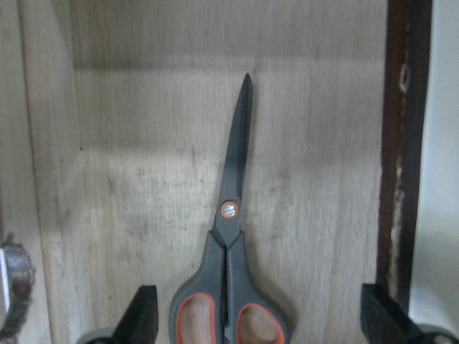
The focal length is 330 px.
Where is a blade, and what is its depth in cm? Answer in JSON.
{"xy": [226, 227], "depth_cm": 20.3}
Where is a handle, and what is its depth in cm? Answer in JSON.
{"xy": [206, 283], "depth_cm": 20.6}
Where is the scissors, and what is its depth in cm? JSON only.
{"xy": [222, 279], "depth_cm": 20.8}
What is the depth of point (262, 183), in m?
0.208
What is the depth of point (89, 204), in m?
0.199
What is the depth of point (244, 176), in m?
0.202
